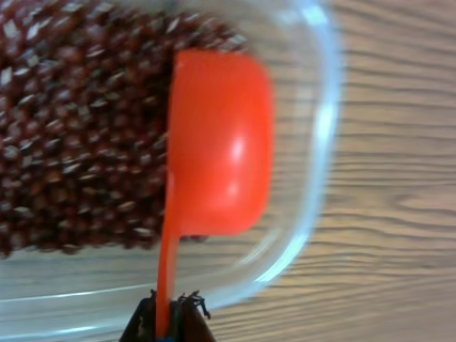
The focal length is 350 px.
the bowl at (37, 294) from gripper fingertips: 11.7 cm
